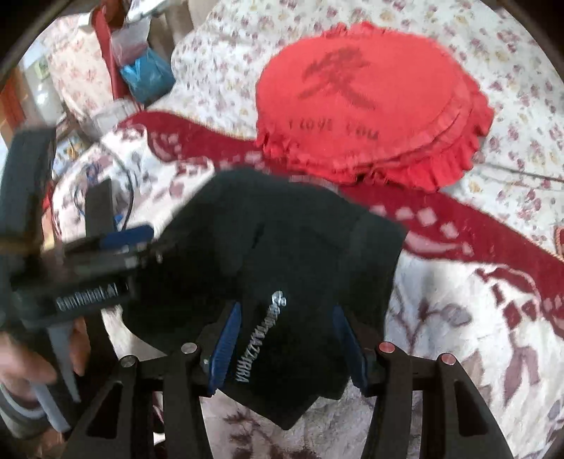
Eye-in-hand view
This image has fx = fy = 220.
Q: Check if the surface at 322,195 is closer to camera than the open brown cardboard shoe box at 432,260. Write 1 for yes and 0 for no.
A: I can't spot any open brown cardboard shoe box.
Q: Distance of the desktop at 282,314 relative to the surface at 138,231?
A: The camera can't see the desktop from here.
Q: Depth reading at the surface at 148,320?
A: About 14.6 centimetres
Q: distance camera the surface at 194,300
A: About 15.2 centimetres
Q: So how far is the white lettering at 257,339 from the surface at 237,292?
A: About 3.7 centimetres
